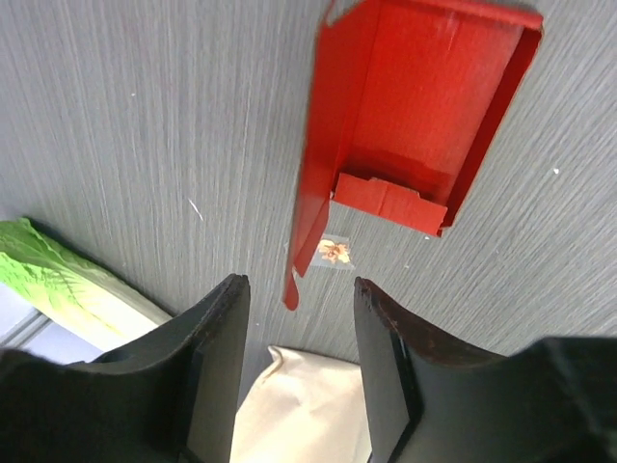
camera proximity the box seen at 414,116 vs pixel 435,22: pixel 435,22
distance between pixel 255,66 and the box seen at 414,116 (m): 0.111
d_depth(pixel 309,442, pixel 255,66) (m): 0.131
